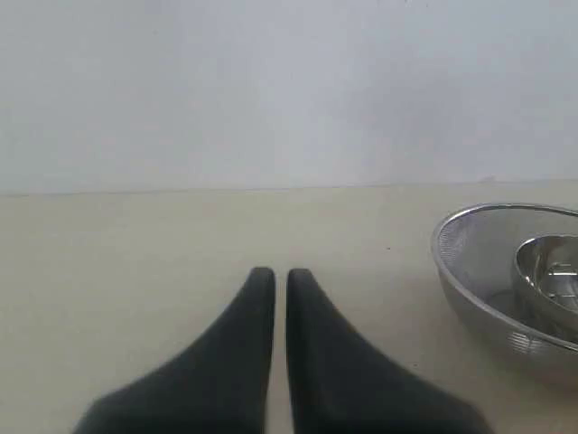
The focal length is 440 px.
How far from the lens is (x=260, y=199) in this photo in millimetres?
660

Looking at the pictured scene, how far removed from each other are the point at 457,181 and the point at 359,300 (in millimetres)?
357

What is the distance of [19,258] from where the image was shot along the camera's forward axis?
1.715ft

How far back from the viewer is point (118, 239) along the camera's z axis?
0.559 meters

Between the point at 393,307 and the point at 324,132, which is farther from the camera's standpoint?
the point at 324,132

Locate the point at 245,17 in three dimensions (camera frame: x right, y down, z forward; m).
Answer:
(-0.056, -0.237, 0.592)

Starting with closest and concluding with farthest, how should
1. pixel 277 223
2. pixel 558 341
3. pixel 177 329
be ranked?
1. pixel 558 341
2. pixel 177 329
3. pixel 277 223

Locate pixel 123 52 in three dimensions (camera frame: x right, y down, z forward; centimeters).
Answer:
(-22.4, -19.6, 61.1)

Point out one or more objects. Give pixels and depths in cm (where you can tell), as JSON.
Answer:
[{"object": "mesh bowl", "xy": [470, 272]}, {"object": "smaller shiny steel bowl", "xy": [552, 272], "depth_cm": 40.2}]

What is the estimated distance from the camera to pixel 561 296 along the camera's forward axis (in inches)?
15.44

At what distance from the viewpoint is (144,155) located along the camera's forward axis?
67.6cm

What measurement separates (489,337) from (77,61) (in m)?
0.596

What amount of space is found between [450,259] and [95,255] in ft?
1.281

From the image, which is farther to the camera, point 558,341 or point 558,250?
point 558,250

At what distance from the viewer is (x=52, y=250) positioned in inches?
21.11

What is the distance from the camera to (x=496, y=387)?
0.337 meters

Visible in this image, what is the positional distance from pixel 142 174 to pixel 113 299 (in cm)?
28.6

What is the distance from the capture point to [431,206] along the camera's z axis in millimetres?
626
